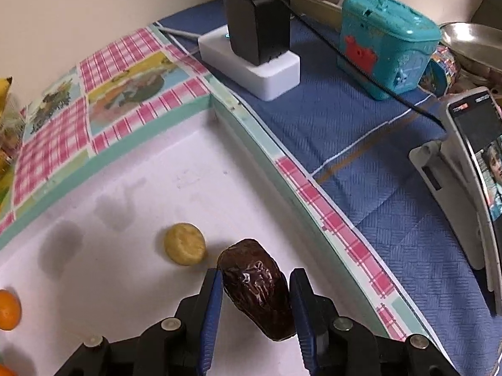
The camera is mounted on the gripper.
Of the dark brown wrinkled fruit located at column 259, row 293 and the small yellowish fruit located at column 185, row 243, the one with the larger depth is the small yellowish fruit.
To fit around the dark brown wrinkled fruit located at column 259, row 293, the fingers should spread 0.03 m.
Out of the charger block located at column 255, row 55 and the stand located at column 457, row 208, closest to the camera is the stand.
